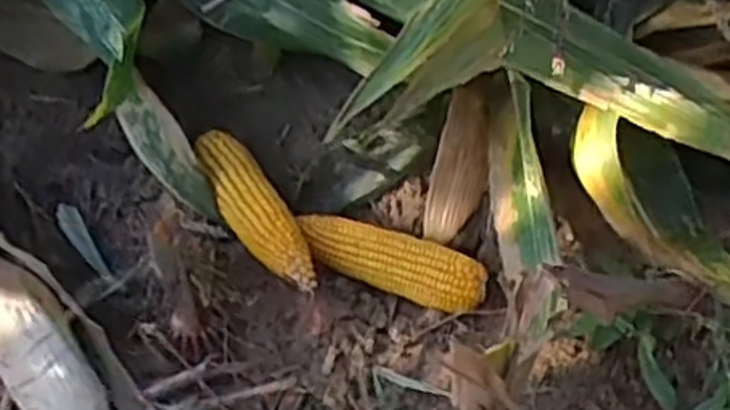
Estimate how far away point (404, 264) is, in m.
0.88
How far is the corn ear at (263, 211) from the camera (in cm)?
89.6
